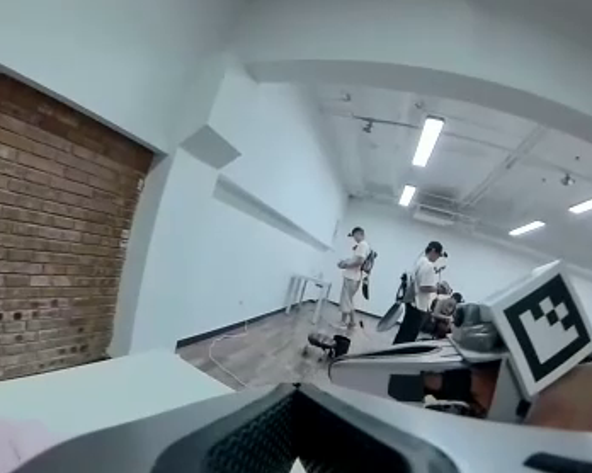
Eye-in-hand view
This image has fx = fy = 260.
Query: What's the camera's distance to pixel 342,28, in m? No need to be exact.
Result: 1.3 m
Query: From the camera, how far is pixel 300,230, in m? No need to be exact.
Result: 3.9 m
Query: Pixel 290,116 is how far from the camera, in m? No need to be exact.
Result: 2.7 m
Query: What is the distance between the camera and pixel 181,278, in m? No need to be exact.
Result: 1.6 m
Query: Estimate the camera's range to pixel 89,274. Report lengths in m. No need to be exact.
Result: 1.2 m
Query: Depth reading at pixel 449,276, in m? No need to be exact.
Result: 5.1 m
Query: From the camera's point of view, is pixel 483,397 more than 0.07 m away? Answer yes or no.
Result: yes
